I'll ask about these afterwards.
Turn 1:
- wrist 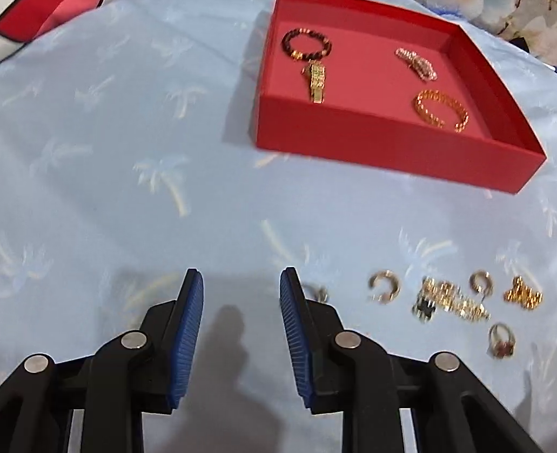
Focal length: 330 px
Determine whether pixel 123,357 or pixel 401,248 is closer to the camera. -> pixel 123,357
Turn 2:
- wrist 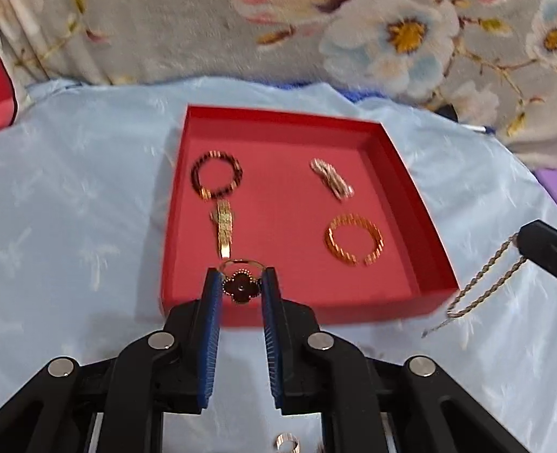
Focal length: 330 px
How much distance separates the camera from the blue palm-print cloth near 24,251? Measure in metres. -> 0.239
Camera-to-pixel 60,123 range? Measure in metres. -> 0.336
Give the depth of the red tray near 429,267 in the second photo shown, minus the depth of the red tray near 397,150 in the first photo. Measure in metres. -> 0.079
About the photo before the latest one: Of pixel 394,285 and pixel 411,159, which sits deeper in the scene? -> pixel 411,159
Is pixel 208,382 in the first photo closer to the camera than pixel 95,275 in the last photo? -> Yes.
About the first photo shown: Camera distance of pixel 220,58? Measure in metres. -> 0.293
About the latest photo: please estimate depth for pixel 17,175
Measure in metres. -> 0.287
